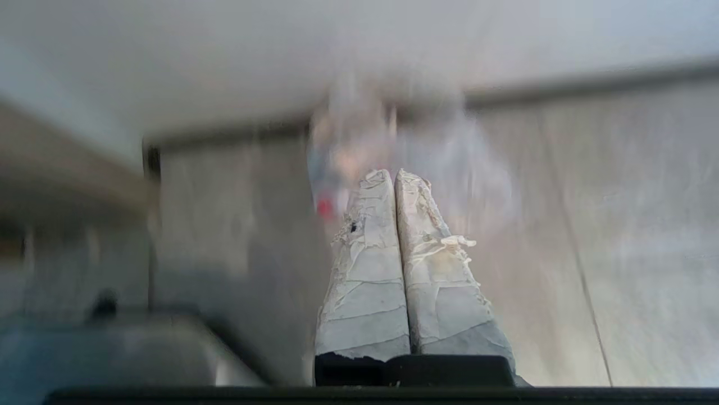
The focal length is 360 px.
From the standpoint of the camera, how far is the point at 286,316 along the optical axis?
2.199 ft

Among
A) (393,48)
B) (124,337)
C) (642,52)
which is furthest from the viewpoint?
(642,52)

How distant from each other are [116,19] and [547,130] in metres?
0.749

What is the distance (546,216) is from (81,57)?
2.623 ft

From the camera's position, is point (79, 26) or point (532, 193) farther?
point (532, 193)

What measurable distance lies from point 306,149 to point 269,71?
20.4 centimetres

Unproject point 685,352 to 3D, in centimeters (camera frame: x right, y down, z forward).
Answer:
(56.7, 25.8, 62.9)

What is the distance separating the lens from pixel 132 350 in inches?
17.01

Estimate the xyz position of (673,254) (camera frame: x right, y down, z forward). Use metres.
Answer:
(0.584, 0.093, 0.672)

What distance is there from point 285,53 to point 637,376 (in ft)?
2.590

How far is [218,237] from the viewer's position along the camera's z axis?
0.713m

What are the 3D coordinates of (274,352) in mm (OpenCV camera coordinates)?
(-153, 265, 655)

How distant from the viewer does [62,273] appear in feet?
2.314

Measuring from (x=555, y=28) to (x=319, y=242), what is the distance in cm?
53.2

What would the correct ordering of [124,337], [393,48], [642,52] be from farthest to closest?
[642,52] → [393,48] → [124,337]

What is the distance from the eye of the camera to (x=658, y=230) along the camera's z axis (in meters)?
0.684

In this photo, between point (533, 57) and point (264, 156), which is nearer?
point (533, 57)

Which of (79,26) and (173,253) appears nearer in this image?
(79,26)

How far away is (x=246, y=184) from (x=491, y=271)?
50.5cm

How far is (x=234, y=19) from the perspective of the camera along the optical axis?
468 mm

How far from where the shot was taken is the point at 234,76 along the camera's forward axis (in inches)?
22.72

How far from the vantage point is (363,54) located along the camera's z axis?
1.847 ft

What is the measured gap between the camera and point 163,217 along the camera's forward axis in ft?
2.386
